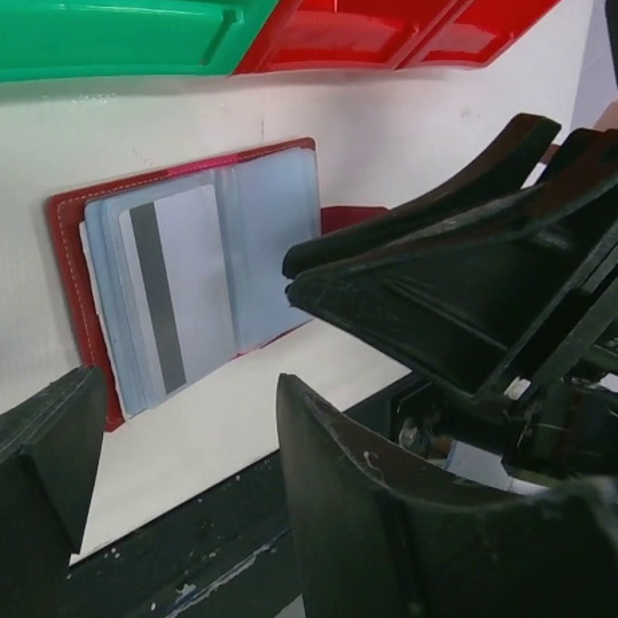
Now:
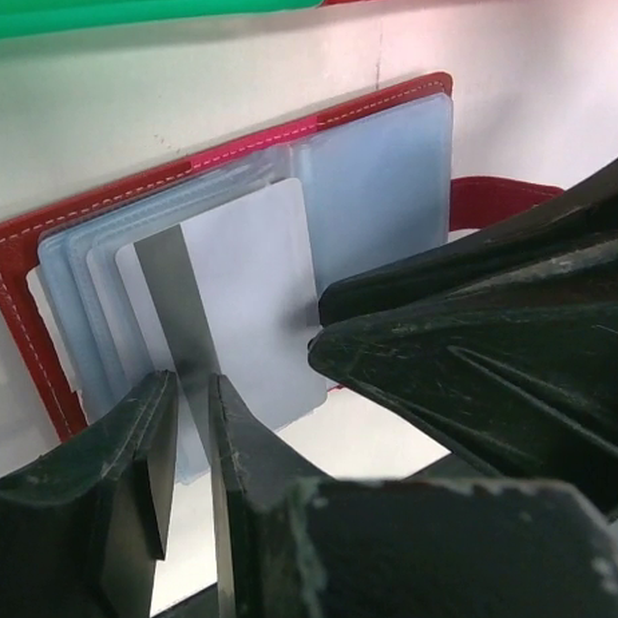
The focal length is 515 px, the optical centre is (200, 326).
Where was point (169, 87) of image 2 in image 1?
[137, 122]
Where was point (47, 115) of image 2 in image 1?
[65, 132]
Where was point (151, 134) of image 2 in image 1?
[126, 150]
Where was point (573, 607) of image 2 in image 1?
on the gripper
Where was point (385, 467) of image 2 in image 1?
hidden
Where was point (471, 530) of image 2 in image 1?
on the gripper
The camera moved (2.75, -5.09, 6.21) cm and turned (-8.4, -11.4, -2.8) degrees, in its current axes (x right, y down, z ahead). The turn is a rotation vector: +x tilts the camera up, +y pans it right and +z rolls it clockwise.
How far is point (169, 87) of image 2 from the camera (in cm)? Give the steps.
Same point in image 1: (137, 122)
Lens distortion: small
Corrected for the turn = (137, 122) rotated by (8.4, 11.4, 2.8) degrees = (252, 29)
Disparity in x = 252 - 169 = 83 px
Pixels from centre = 252 - 200 = 52 px
Depth = (focal length * move right - pixels from centre * move ahead) / disparity = (515 * 2.75 - 52 * 6.21) / 83 = (1416.25 - 322.92) / 83 = 1093.33 / 83 = 13.2 cm
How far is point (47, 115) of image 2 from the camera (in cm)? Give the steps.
Same point in image 1: (65, 132)
Lens distortion: small
Corrected for the turn = (65, 132) rotated by (8.4, 11.4, 2.8) degrees = (177, 43)
Disparity in x = 177 - 47 = 130 px
Pixels from centre = 177 - 200 = -23 px
Depth = (focal length * move right - pixels from centre * move ahead) / disparity = (515 * 2.75 - (-23) * 6.21) / 130 = (1416.25 - (-142.83)) / 130 = 1559.08 / 130 = 12.0 cm
